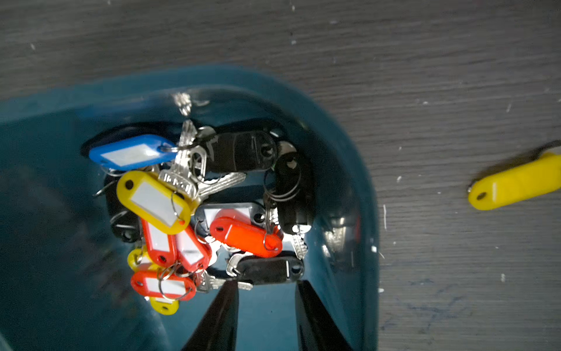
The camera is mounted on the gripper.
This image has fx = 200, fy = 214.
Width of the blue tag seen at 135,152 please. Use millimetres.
16

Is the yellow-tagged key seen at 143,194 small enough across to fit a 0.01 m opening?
no

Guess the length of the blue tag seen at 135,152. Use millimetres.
44

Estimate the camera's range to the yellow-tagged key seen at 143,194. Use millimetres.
114

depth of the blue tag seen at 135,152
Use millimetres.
104

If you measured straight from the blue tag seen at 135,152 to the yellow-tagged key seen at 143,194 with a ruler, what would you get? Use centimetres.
2.3

